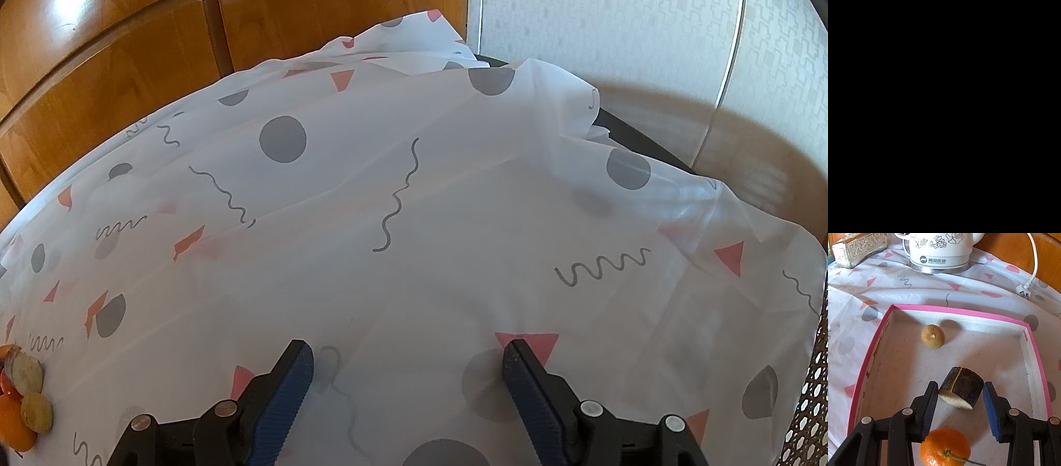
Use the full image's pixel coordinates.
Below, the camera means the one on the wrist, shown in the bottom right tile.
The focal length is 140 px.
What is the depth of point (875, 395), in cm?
11.3
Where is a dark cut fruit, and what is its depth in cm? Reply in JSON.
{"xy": [961, 387], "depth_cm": 10.4}
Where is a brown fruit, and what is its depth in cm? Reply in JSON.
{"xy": [932, 336], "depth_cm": 14.0}
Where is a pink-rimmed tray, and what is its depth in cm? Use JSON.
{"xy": [869, 362], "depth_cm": 11.1}
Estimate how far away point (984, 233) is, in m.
0.215
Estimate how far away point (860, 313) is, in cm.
16.7
